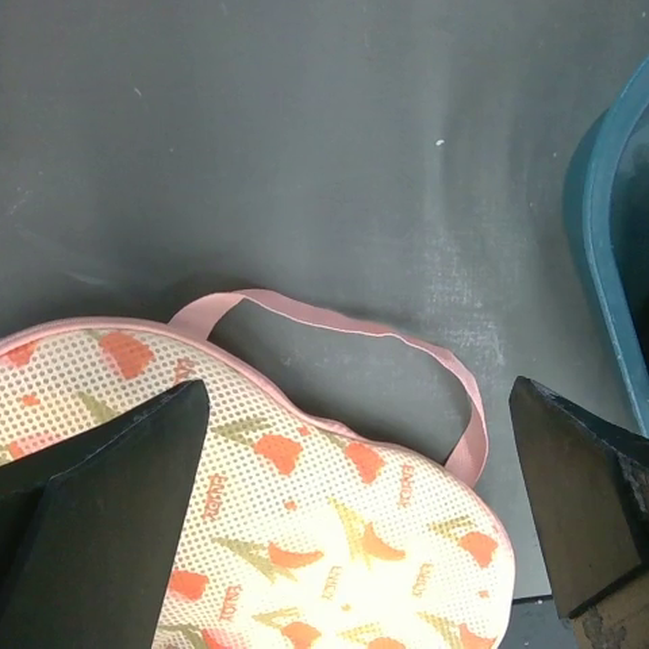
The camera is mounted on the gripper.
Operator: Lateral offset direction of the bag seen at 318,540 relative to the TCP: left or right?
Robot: Left.
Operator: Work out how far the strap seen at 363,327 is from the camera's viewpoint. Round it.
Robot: 11 inches.
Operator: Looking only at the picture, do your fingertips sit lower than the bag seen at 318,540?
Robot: No.
